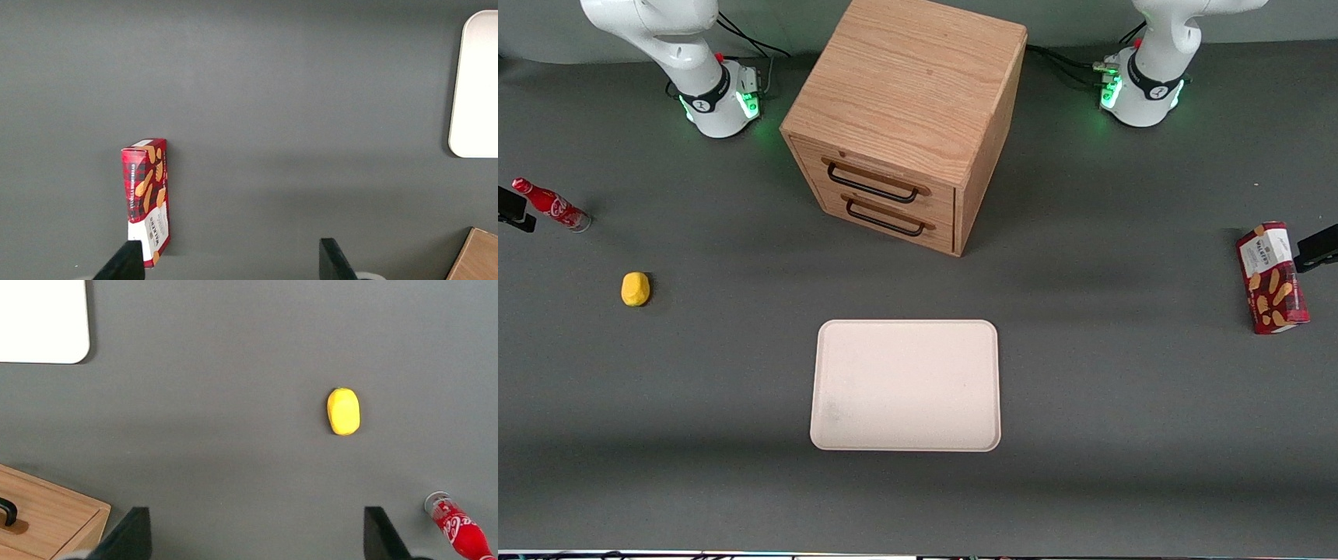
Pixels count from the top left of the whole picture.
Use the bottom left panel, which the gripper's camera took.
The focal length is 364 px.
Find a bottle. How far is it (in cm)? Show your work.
Position in the image: (462, 533)
Opposite edges: (451, 544), (477, 524)
Span in pixels = √((477 − 451)² + (544 − 524)²) = 33 px
Physical span ≈ 4.9 cm
Distance = focal length × physical span ÷ span in pixels = 364 × 4.9 ÷ 33 = 54.0 cm
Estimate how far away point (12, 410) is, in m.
0.624
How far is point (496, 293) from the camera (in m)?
0.585
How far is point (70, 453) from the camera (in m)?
0.640
